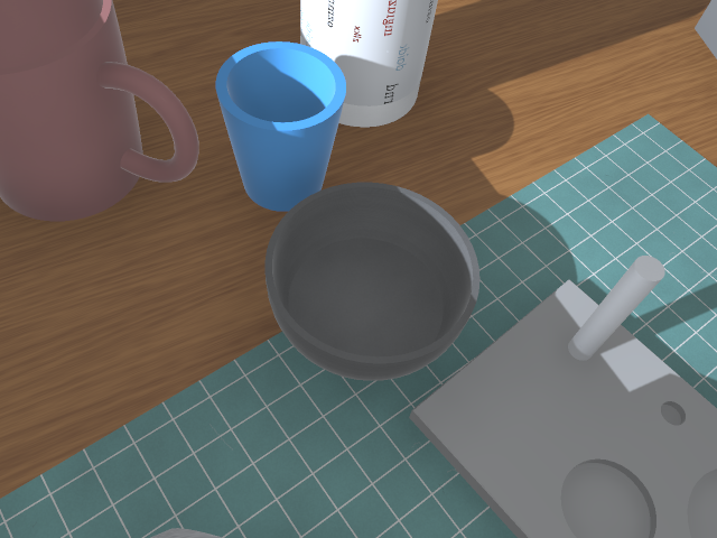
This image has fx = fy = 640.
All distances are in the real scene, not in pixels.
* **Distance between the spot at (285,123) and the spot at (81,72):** 77mm
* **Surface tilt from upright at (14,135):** 2°
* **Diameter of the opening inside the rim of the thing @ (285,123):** 45mm
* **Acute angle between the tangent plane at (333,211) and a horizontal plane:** 83°
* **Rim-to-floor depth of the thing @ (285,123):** 58mm
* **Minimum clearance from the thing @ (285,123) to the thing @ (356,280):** 16mm
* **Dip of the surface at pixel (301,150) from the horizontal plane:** 83°
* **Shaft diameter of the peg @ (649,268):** 11mm
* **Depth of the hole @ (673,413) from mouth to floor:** 4mm
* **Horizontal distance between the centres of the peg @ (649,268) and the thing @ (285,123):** 160mm
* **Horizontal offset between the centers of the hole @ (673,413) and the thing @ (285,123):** 203mm
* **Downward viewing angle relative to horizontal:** 57°
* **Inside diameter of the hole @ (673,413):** 10mm
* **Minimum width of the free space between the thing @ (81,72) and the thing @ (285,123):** 14mm
